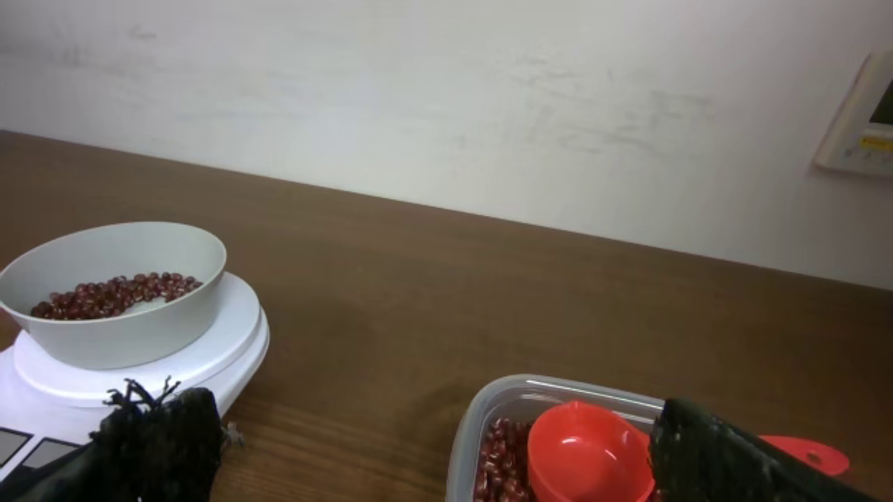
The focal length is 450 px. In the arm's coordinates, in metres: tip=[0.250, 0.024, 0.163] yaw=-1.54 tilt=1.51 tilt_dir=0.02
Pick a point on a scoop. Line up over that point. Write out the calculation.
Scoop: at (593, 453)
Going straight down, the gripper lands: below the picture
Offset right in the picture: about 0.091 m
Offset up in the picture: about 0.089 m
Picture right, in the arm's axes = (cos(yaw), sin(yaw)) = (cos(-1.54), sin(-1.54)) = (0.031, -1.000)
Picture up, in the arm's axes = (-sin(yaw), cos(yaw)) = (1.000, 0.031)
Move = offset right * picture right + offset up * picture up = 0.091 * (0.031, -1.000) + 0.089 * (1.000, 0.031) = (0.092, -0.088) m
Target = tip + move = (0.250, 0.024) + (0.092, -0.088) = (0.342, -0.064) m
Length of the move = sqrt(0.092^2 + (-0.088)^2) = 0.127 m
Lined up before the move (within 0.02 m)? 0.127 >= 0.02, so no
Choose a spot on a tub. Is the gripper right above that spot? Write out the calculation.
Tub: at (480, 417)
Going straight down, the gripper lands: below the picture
Offset right in the picture: about 0.031 m
Offset up in the picture: about 0.098 m
Picture right, in the arm's axes = (cos(yaw), sin(yaw)) = (cos(-1.54), sin(-1.54)) = (0.031, -1.000)
Picture up, in the arm's axes = (-sin(yaw), cos(yaw)) = (1.000, 0.031)
Move = offset right * picture right + offset up * picture up = 0.031 * (0.031, -1.000) + 0.098 * (1.000, 0.031) = (0.099, -0.028) m
Target = tip + move = (0.250, 0.024) + (0.099, -0.028) = (0.349, -0.004) m
Length of the move = sqrt(0.099^2 + (-0.028)^2) = 0.103 m
Lined up (within 0.02 m)? 0.103 >= 0.02, so no
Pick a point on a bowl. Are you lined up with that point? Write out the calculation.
Bowl: at (126, 331)
Going straight down, the gripper lands: below the picture
Offset right in the picture: about -0.165 m
Offset up in the picture: about 0.130 m
Picture right, in the arm's axes = (cos(yaw), sin(yaw)) = (cos(-1.54), sin(-1.54)) = (0.031, -1.000)
Picture up, in the arm's axes = (-sin(yaw), cos(yaw)) = (1.000, 0.031)
Move = offset right * picture right + offset up * picture up = -0.165 * (0.031, -1.000) + 0.130 * (1.000, 0.031) = (0.125, 0.169) m
Target = tip + move = (0.250, 0.024) + (0.125, 0.169) = (0.375, 0.193) m
Length of the move = sqrt(0.125^2 + 0.169^2) = 0.210 m
Lined up (within 0.02 m)? 0.210 >= 0.02, so no
